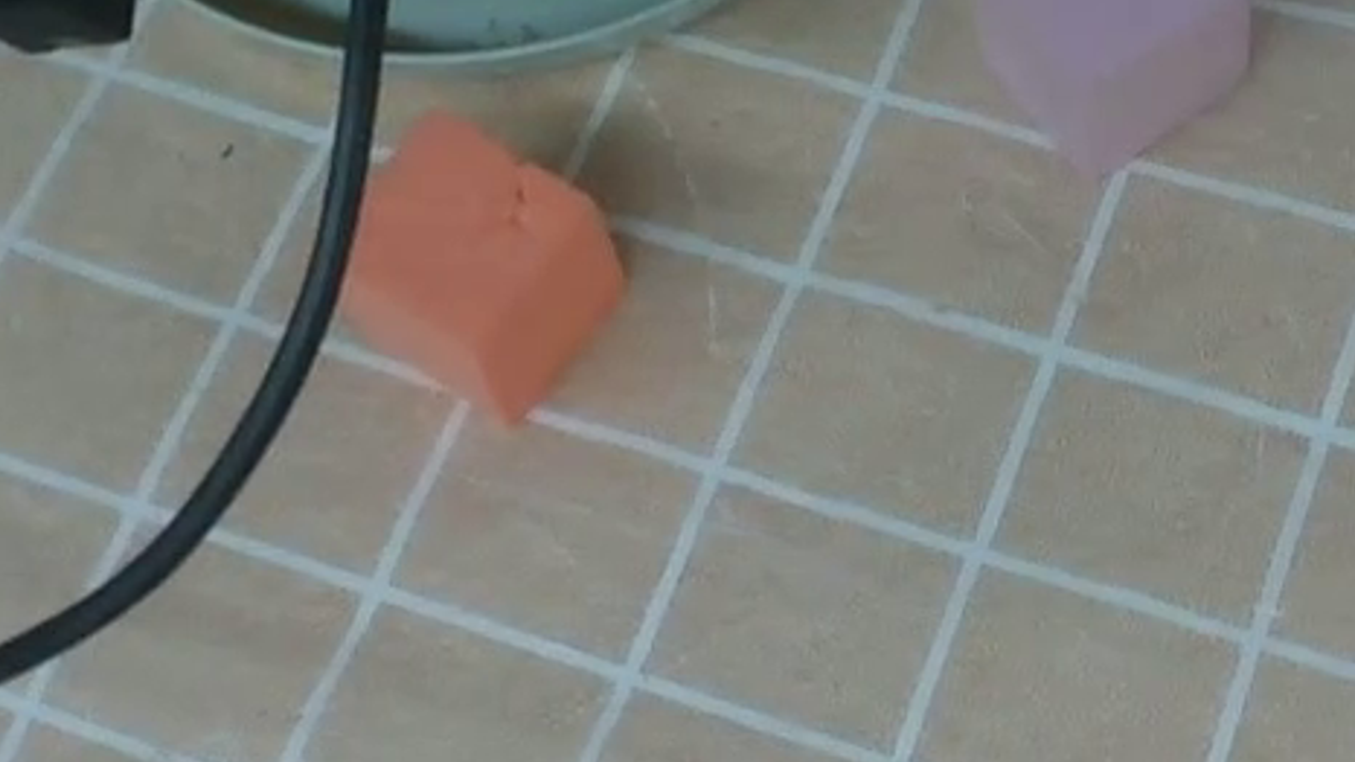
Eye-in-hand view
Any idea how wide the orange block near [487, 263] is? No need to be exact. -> About 5 cm across.
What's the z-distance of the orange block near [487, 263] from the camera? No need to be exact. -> That's 45 cm.
